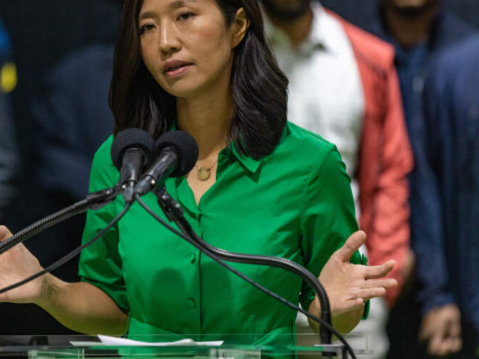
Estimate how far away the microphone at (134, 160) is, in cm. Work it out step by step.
Opposite edges: (150, 134), (123, 197)
Actual span parallel to the image plane ~ 11.0 cm
Span in pixels = sqrt((150 - 123)**2 + (197 - 134)**2) = 69 px
Focal length ~ 2170 px
Distance from the camera = focal length * actual span / span in pixels = 2170 * 11.0 / 69 = 345.9 cm
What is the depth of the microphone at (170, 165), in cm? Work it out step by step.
Opposite edges: (175, 130), (145, 194)
Actual span parallel to the image plane ~ 11.5 cm
Span in pixels = sqrt((175 - 145)**2 + (194 - 130)**2) = 71 px
Distance from the camera = focal length * actual span / span in pixels = 2170 * 11.5 / 71 = 351.5 cm
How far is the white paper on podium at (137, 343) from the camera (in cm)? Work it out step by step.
Opposite edges: (71, 340), (222, 340)
Actual span parallel to the image plane ~ 23.4 cm
Span in pixels = 222 - 71 = 151 px
Distance from the camera = focal length * actual span / span in pixels = 2170 * 23.4 / 151 = 336.3 cm
